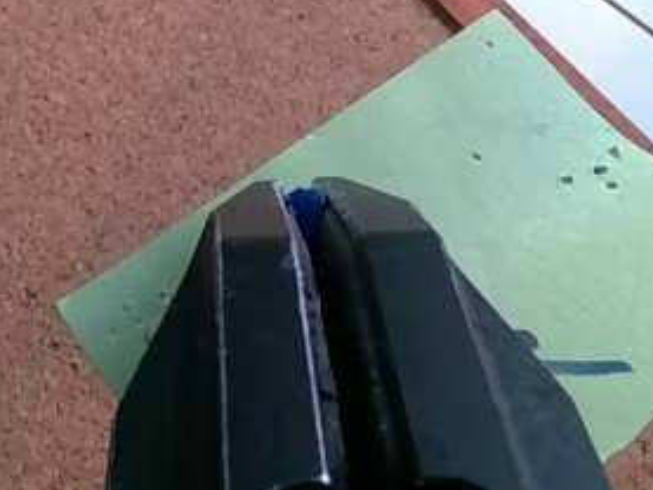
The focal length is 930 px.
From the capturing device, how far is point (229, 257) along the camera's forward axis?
0.254 ft

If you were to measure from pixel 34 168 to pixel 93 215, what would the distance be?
0.071 feet

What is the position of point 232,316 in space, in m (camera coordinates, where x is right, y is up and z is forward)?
(-0.007, -0.005, 0.071)

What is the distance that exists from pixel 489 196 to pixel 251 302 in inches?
2.92

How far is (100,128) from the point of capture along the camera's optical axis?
23.6cm

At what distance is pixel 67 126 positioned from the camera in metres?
0.23

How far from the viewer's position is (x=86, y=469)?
186 mm

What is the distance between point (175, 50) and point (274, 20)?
0.102ft

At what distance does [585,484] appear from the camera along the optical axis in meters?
0.07

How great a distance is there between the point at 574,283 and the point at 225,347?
7.8 centimetres

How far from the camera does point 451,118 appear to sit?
0.491 ft

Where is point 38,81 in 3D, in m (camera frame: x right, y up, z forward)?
(-0.078, 0.044, 0.243)

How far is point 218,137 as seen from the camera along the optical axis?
238 millimetres

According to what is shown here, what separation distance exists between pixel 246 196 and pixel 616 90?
0.637 ft

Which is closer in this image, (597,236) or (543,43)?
(597,236)

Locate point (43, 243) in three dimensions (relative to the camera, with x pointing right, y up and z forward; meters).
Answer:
(-0.067, 0.000, 0.215)

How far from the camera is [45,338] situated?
0.660 ft

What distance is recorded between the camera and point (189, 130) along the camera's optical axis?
0.783 ft
